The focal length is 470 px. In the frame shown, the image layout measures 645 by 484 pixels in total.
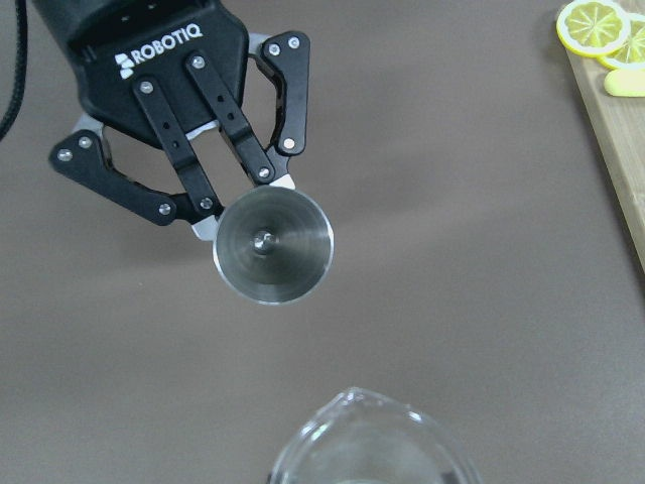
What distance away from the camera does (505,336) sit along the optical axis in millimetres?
367

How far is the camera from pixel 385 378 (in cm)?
36.5

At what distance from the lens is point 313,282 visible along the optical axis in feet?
0.641

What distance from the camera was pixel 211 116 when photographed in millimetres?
226

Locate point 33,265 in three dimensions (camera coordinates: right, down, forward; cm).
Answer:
(-24.9, 2.2, 40.0)

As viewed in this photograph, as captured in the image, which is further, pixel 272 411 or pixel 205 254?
pixel 205 254

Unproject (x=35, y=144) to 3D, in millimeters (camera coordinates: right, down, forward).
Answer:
(-263, -88, 425)

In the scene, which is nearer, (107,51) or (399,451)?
(107,51)

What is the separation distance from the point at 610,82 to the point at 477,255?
18.1cm

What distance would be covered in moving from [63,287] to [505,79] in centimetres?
42.4

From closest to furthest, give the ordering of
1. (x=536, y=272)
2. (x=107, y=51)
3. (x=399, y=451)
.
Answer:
(x=107, y=51) → (x=399, y=451) → (x=536, y=272)

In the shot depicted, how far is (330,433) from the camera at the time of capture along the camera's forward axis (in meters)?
0.357

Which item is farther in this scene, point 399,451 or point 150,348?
point 150,348

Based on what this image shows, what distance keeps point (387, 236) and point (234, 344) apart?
6.05 inches

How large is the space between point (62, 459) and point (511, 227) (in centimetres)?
40.4

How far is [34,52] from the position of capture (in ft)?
1.465

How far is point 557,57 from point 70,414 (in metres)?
0.514

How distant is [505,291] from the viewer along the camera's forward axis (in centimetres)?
37.5

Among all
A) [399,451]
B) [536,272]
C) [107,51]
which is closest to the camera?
[107,51]

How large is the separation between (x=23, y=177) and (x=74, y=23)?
0.282m

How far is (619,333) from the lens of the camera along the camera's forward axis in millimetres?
363

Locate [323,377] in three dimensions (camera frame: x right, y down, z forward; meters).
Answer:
(-0.001, 0.108, 0.368)

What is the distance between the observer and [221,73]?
0.734ft
